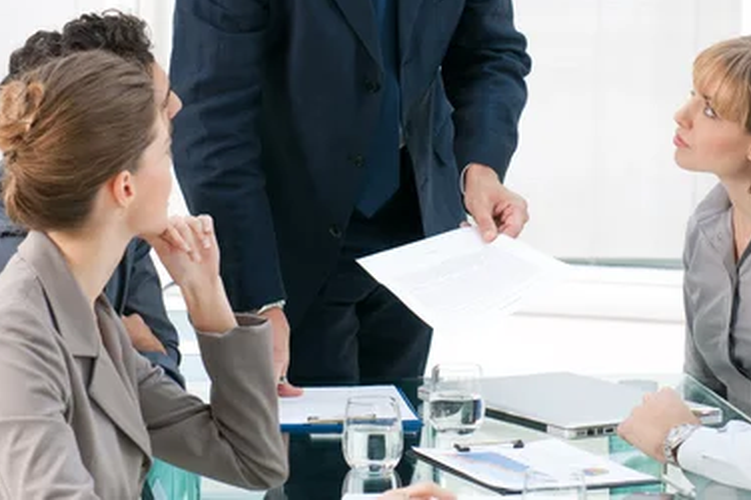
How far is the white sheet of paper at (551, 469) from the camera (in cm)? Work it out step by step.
Opposite edges: (414, 451), (658, 483)
Physical span ≈ 31.9 cm
Span in pixels = √((658 - 414)² + (483 - 451)²) = 246 px
Focal length ≈ 2830 px
Distance from the camera = focal length × physical span / span in pixels = 2830 × 31.9 / 246 = 367.0 cm
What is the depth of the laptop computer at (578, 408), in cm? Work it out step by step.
Opposite edges: (480, 380), (638, 402)
Physical span ≈ 24.4 cm
Span in pixels = √((638 - 480)² + (402 - 380)²) = 160 px
Distance from the camera = focal length × physical span / span in pixels = 2830 × 24.4 / 160 = 431.6 cm
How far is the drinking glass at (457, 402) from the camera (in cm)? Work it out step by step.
Opposite edges: (455, 363), (455, 433)
Physical span ≈ 9.8 cm
Span in pixels = 433 - 363 = 70 px
Distance from the camera = focal length × physical span / span in pixels = 2830 × 9.8 / 70 = 396.2 cm
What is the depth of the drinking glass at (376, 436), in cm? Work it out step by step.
Opposite edges: (372, 394), (372, 470)
Physical span ≈ 9.5 cm
Span in pixels = 470 - 394 = 76 px
Distance from the camera = focal length × physical span / span in pixels = 2830 × 9.5 / 76 = 353.8 cm
